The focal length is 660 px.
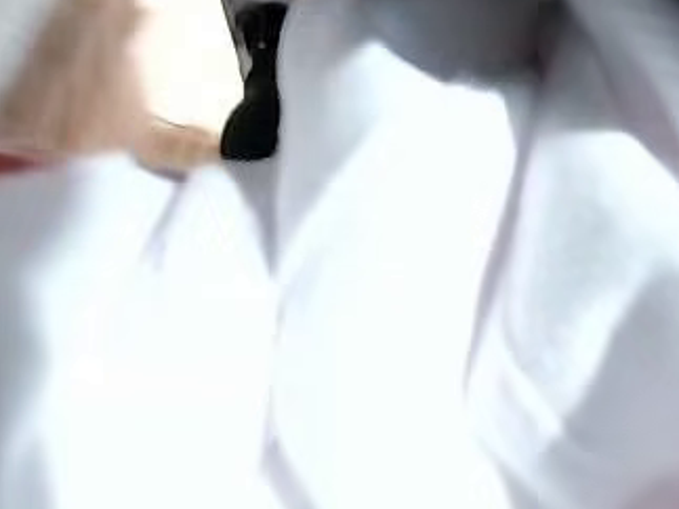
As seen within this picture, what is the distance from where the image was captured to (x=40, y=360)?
0.241ft

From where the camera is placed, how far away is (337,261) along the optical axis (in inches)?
2.87

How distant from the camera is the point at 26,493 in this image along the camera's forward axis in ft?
0.234

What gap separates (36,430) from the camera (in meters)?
0.073

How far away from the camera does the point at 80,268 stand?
7.7 centimetres

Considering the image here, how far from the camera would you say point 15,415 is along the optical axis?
0.239ft

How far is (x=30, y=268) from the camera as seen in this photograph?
7.7cm
